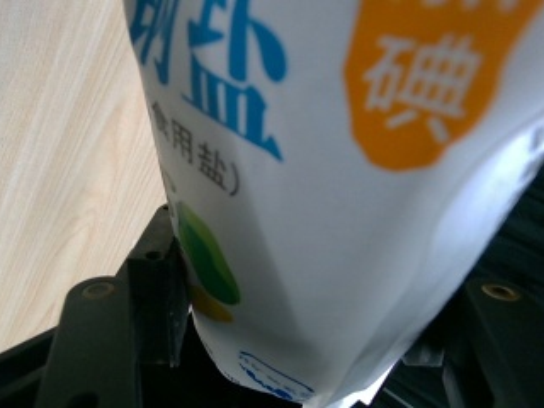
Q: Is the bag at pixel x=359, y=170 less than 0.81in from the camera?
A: nope
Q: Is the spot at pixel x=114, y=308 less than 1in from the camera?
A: nope
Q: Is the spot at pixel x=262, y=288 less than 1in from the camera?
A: nope
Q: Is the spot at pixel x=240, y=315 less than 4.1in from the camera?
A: yep
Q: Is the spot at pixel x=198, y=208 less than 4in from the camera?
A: yep
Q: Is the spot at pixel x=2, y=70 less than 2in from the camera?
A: nope
